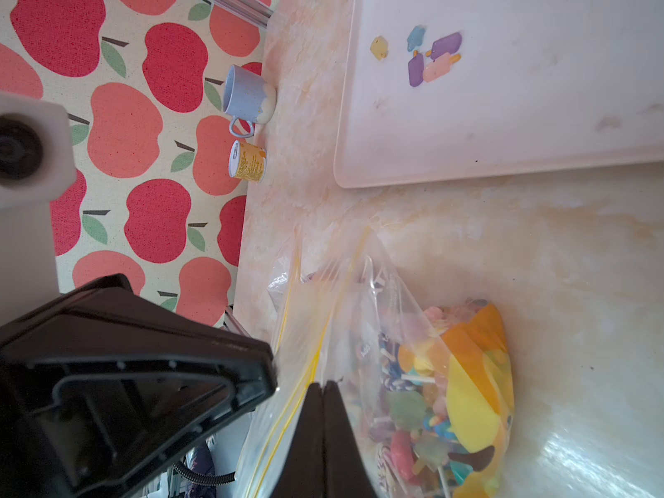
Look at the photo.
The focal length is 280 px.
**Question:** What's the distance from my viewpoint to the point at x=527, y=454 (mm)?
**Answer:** 184 millimeters

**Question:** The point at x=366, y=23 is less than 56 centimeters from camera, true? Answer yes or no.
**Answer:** yes

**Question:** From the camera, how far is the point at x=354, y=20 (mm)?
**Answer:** 359 millimeters

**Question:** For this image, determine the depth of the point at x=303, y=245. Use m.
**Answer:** 0.438 meters

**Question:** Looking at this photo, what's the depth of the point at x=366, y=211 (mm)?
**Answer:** 324 millimeters

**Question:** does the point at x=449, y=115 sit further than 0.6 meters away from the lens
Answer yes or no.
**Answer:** no

